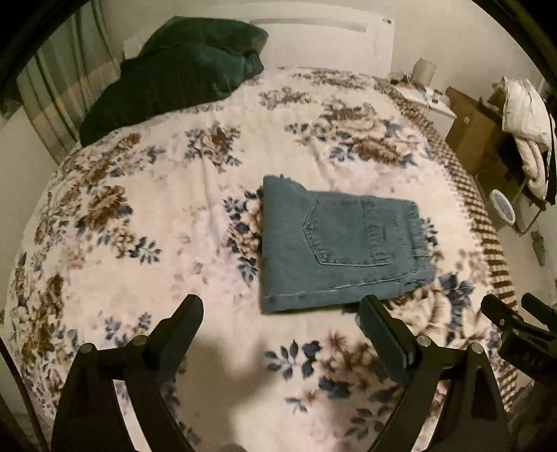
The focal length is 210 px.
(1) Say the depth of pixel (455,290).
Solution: 0.307 m
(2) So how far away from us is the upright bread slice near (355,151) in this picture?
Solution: Not in the image
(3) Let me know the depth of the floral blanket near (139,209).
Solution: 0.422 m
